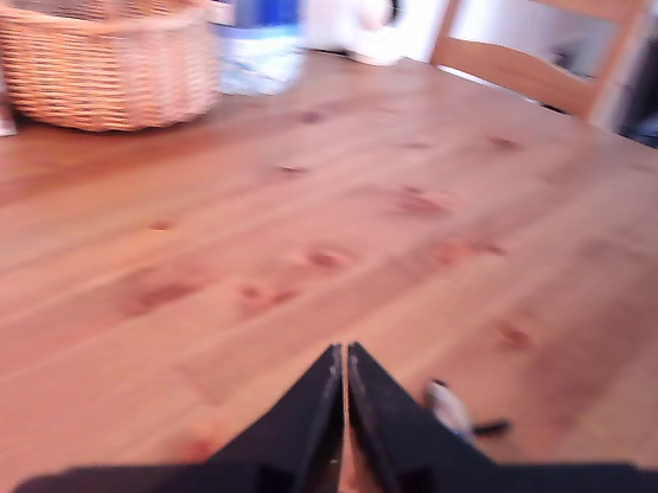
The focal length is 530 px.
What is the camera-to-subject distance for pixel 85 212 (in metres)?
0.415

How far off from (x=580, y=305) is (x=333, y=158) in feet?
0.833

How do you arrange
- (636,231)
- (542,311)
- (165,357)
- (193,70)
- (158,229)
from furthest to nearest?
(193,70)
(636,231)
(158,229)
(542,311)
(165,357)

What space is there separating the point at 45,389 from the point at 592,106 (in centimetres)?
73.1

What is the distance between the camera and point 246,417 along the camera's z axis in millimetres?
287

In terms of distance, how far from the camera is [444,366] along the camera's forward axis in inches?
12.81

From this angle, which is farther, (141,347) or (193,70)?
(193,70)

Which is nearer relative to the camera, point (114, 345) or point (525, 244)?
point (114, 345)

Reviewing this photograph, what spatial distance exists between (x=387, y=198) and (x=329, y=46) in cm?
40.3

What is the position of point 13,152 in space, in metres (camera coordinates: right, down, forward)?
(-0.278, -0.083, 0.474)

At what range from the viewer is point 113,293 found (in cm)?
35.1

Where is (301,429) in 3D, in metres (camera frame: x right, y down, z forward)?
(-0.005, 0.031, 0.090)

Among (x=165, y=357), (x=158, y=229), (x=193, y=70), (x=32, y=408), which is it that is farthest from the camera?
(x=193, y=70)

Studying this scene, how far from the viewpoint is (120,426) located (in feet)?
0.911

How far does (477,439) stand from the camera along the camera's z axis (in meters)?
0.289

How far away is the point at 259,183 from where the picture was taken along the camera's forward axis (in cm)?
47.0

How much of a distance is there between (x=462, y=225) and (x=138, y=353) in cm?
26.9

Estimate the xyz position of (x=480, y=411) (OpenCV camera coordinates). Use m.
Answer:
(0.085, 0.093, 0.303)

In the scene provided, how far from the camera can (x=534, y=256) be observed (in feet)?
1.376

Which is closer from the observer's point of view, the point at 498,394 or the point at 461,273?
the point at 498,394

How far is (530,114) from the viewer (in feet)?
2.099

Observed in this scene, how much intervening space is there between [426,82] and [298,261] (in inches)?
15.95

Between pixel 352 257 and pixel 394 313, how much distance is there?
6.1 centimetres
